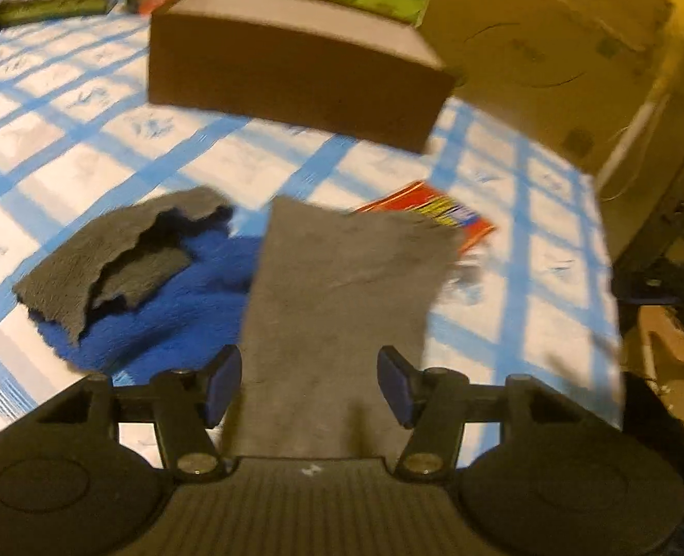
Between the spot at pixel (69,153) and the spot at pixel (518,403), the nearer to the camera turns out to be the spot at pixel (518,403).
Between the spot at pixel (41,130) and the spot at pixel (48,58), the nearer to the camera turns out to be the spot at pixel (41,130).
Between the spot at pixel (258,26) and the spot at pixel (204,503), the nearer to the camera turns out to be the spot at pixel (204,503).
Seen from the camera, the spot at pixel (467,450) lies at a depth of 23.5 cm.
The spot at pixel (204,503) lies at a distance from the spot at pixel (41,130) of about 44.0 cm.
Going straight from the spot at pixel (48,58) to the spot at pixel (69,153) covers 31.3 cm.
